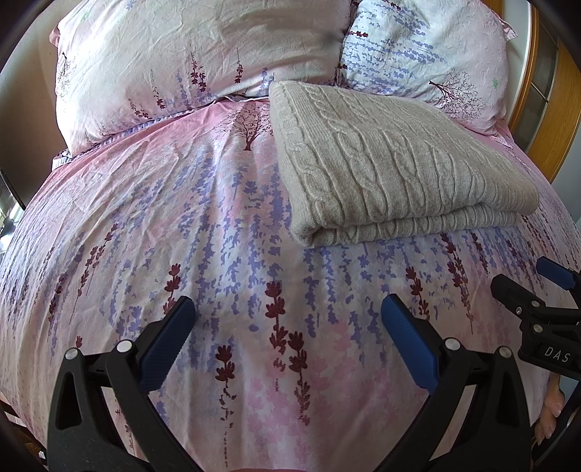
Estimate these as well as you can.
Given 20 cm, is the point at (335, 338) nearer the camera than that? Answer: Yes
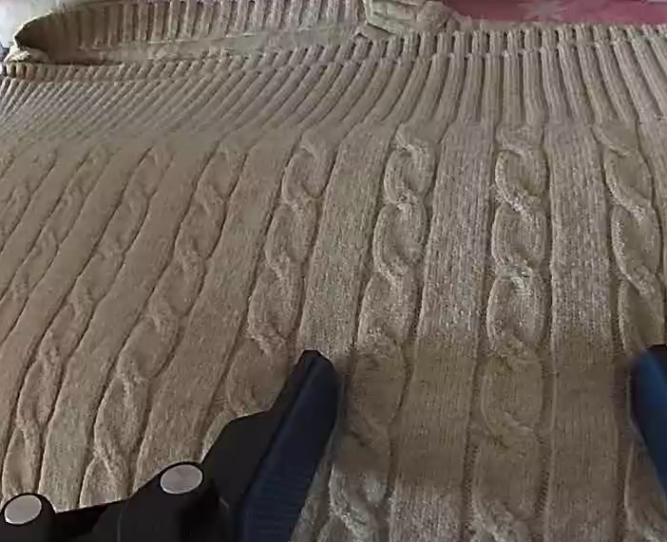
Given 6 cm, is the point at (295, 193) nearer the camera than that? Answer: No
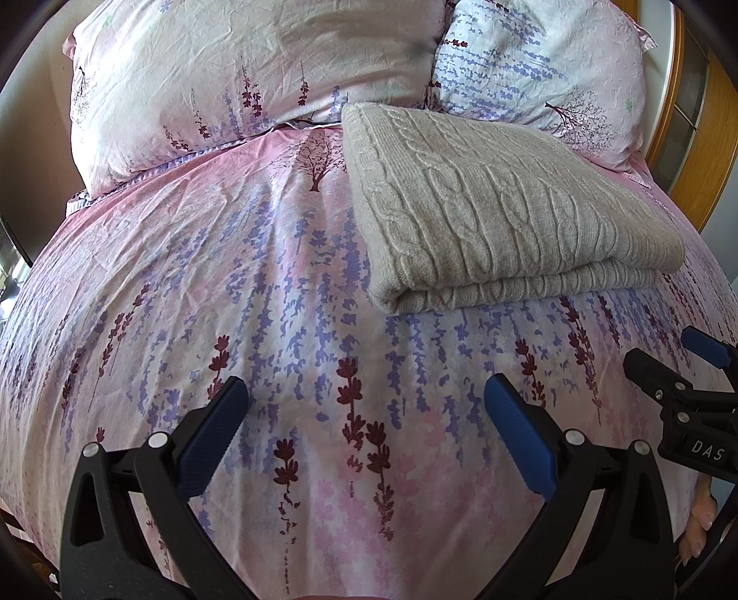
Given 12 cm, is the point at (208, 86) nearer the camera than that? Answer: No
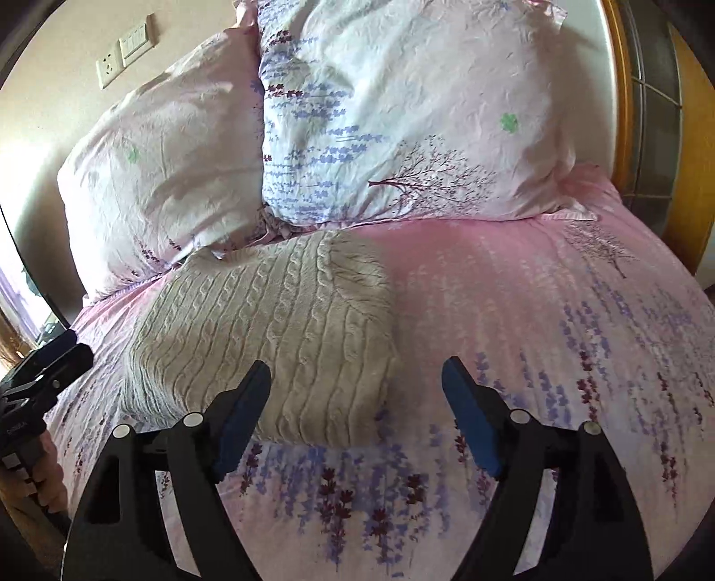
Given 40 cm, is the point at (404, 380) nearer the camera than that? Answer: Yes
